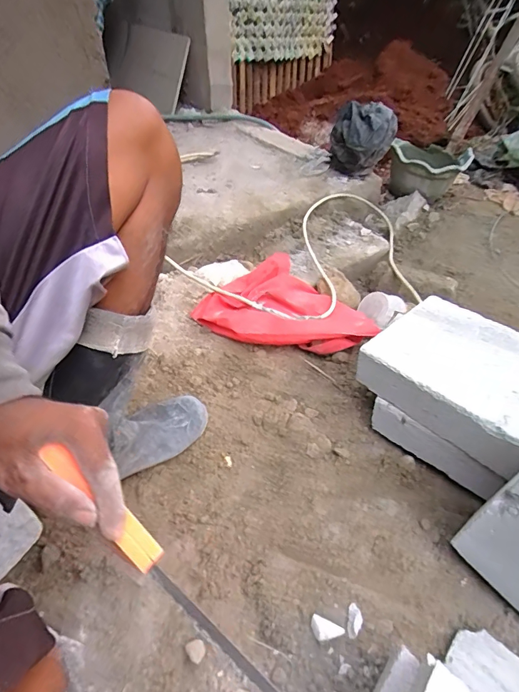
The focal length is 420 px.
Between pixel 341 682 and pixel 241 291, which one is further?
pixel 241 291

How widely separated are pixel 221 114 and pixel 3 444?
172.0 cm

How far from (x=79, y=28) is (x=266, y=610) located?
0.840 m

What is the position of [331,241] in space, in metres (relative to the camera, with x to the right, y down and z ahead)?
(0.198, -0.289, 1.154)

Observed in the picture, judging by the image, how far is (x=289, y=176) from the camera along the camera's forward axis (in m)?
1.342

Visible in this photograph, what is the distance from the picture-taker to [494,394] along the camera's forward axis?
0.545 metres

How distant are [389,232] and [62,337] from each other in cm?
105.7

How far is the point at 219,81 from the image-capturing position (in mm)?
1614

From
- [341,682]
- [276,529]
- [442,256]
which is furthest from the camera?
[442,256]

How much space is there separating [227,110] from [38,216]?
4.916ft

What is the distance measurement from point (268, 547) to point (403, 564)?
174mm

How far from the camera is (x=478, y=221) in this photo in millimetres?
1263

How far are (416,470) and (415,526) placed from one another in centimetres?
10.4

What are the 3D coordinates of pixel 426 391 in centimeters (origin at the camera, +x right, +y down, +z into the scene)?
(22.9, 6.2, 57.4)

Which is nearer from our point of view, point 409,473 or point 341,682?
point 341,682

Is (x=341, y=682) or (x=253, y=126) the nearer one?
(x=341, y=682)

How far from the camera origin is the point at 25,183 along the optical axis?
16.36 inches

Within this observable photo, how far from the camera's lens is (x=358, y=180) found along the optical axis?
4.105ft

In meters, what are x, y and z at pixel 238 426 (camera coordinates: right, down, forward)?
(-0.035, 0.135, 0.702)

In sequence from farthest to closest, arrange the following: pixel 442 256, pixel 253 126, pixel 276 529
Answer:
pixel 253 126 > pixel 442 256 > pixel 276 529

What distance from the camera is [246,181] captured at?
130.3 centimetres

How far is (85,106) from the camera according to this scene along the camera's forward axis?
1.362ft

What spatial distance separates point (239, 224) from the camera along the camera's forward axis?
1.058 meters
